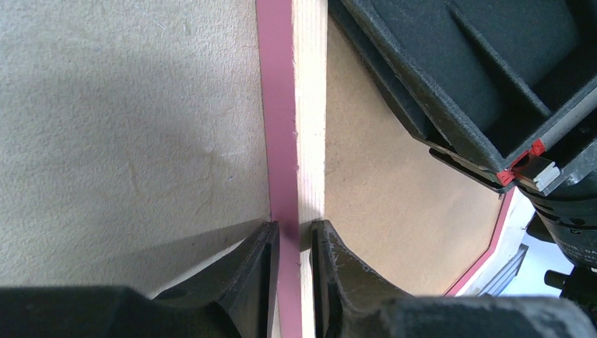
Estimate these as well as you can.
Quick check: how far is point <185, 109> from point <246, 231>? In mm, please.
Answer: 61 millimeters.
What's the distance from my viewpoint to point <232, 237>? In mm, please.
Answer: 144 millimeters.
Need to know the nearer one: point <151, 57> or point <246, 231>.
Answer: Point <151, 57>.
